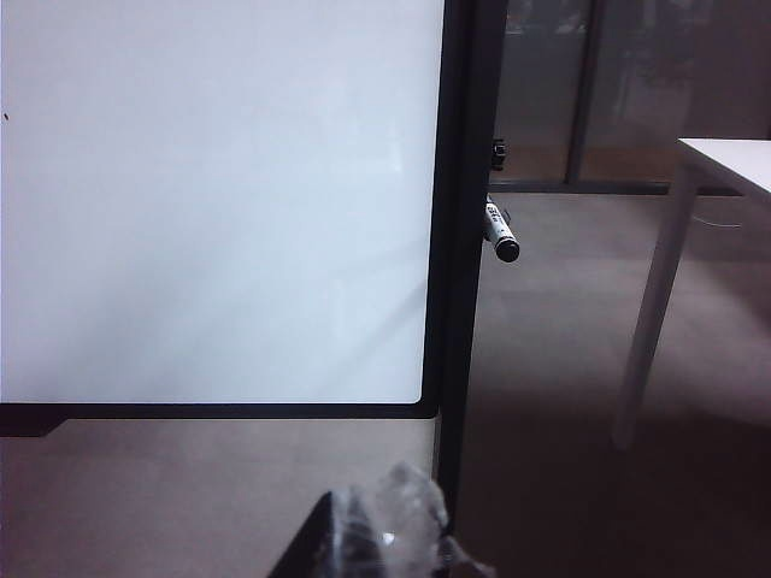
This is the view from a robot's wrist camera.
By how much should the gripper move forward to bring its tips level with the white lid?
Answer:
There isn't a white lid in this view.
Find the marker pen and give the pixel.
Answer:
column 500, row 233
